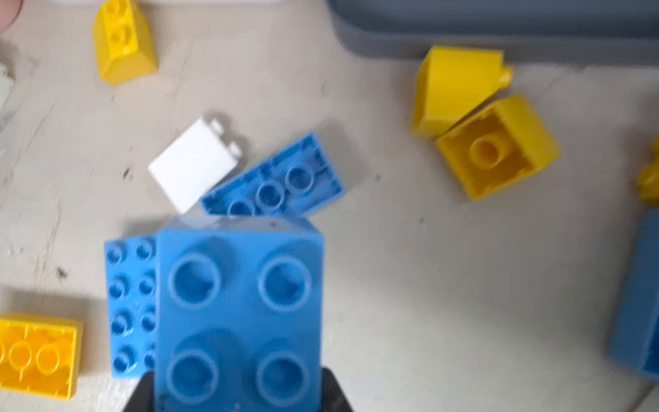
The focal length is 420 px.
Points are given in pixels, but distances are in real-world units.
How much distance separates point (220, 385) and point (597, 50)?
0.199m

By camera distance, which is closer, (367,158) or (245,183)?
(245,183)

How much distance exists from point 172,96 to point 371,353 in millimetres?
164

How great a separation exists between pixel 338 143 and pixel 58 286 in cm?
17.3

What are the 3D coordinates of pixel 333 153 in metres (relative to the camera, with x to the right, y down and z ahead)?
(0.000, -0.026, 0.223)

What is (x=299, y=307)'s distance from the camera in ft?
0.267

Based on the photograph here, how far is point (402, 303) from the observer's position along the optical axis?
0.219m

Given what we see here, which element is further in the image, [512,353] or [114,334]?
[512,353]

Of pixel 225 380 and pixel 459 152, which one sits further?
pixel 459 152

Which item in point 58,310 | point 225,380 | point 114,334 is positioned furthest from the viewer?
point 58,310

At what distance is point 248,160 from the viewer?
0.222 meters

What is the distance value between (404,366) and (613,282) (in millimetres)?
98

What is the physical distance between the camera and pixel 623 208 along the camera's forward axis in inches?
8.88

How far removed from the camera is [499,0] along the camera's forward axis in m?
0.226

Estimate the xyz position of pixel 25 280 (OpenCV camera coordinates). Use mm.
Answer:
(-175, 42, 214)

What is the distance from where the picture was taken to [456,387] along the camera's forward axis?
0.713ft

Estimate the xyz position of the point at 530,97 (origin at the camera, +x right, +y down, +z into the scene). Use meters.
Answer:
(0.094, -0.050, 0.227)

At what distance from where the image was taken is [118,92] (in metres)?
0.223

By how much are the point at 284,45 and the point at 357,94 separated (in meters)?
0.047

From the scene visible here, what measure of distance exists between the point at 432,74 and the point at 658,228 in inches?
4.30

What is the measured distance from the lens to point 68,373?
0.192 meters

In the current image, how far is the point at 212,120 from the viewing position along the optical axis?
223 millimetres

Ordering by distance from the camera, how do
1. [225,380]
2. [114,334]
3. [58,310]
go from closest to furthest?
[225,380], [114,334], [58,310]
